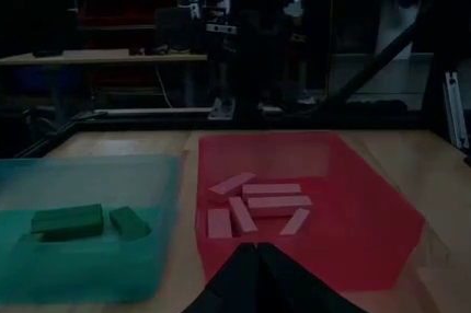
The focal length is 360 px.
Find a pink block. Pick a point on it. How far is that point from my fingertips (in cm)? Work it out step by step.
Where the fingertips would meet: at (258, 262), depth ≈ 11.0 cm
Pink block: at (265, 207), depth ≈ 42.2 cm
Ahead = object depth - fingertip depth = 42.2 - 11.0 = 31.2 cm
Right of the fingertips ≈ 3.7 cm
Down from the fingertips ≈ -1.1 cm
Total distance = sqrt(ahead^2 + right^2 + down^2) = sqrt(31.2^2 + 3.7^2 + (-1.1)^2) = 31.4 cm
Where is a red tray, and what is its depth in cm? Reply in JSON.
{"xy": [353, 244], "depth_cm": 28.5}
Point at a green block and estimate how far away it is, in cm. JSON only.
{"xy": [129, 224], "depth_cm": 39.2}
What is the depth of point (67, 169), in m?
0.438
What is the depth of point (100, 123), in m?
0.772
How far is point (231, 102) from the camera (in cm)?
80.1
